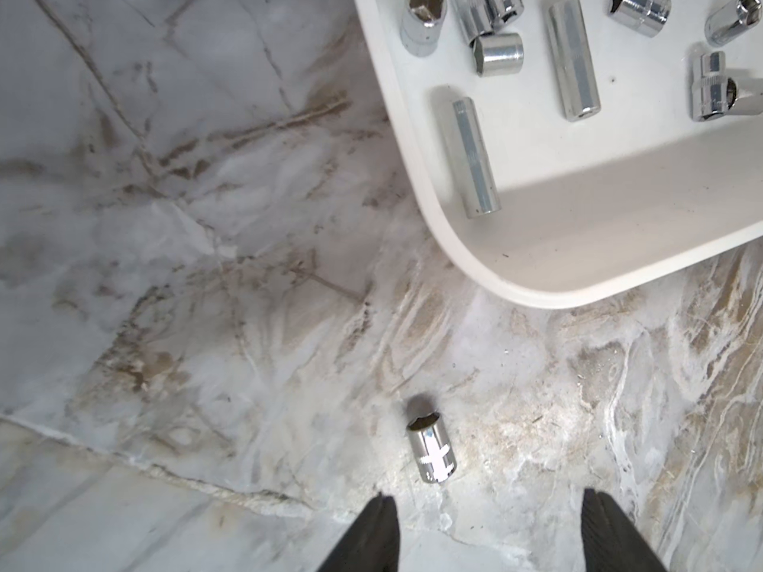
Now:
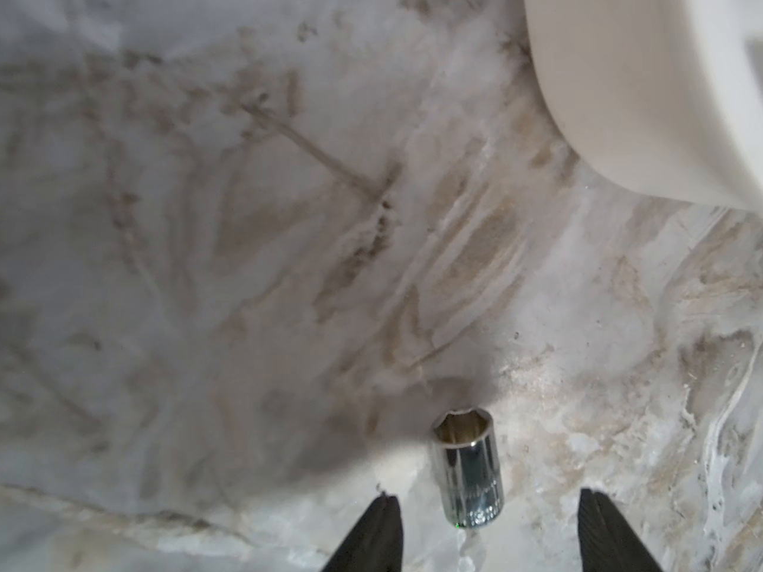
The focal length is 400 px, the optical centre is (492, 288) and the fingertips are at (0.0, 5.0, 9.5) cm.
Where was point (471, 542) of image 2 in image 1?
[446, 503]
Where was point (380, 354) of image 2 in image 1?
[373, 386]
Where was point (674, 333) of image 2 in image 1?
[561, 350]
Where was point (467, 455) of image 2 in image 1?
[429, 433]
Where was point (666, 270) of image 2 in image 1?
[546, 311]
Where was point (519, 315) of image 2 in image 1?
[454, 353]
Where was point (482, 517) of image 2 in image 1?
[444, 475]
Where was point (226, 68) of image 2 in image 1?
[282, 254]
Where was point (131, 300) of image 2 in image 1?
[243, 374]
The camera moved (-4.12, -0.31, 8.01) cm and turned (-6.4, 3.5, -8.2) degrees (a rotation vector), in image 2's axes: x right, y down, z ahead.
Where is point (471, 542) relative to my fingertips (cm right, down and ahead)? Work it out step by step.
In image 1: (446, 503)
Lens distortion: small
Without the rotation = (446, 503) rotated by (6.4, -3.5, 8.2) degrees = (398, 441)
Shift in y = 441 − 542 = -101 px
Pixels from centre = 441 − 288 = 153 px
Depth = (focal length × move down − pixels from centre × move ahead) ÷ shift = (400 × (-0.31) − 153 × 8.01) ÷ (-101) = (-124 − 1225.53) ÷ (-101) = -1349.53 ÷ (-101) = 13.4 cm
Right of the camera ≈ -0.7 cm
Down from the camera ≈ 8.0 cm
From the fingertips = (right, down, depth) − fingertips = (-0.7, 8.0, 13.4) − (0.0, 5.0, 9.5) = (-0.7, 3.0, 3.9) cm
If I closed now, would that point be between the fingertips? no
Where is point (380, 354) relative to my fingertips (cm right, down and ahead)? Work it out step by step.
In image 1: (373, 386)
Lens distortion: small
Without the rotation = (373, 386) rotated by (6.4, -3.5, 8.2) degrees = (339, 322)
Shift in x = 339 − 380 = -41 px
Pixels from centre = 339 − 492 = -153 px
Depth = (focal length × move right − pixels from centre × move ahead) ÷ shift = (400 × (-4.12) − (-153) × 8.01) ÷ (-41) = (-1648 − (-1225.53)) ÷ (-41) = -422.47 ÷ (-41) = 10.3 cm
Right of the camera = (x − centre x) × depth ÷ focal length = (380 − 492) × 10.3 ÷ 400 = -2.9 cm
Down from the camera = (y − centre y) × depth ÷ focal length = (354 − 288) × 10.3 ÷ 400 = 1.7 cm
From the fingertips = (right, down, depth) − fingertips = (-2.9, 1.7, 10.3) − (0.0, 5.0, 9.5) = (-2.9, -3.3, 0.8) cm
If I closed now, would that point be between the fingertips? no
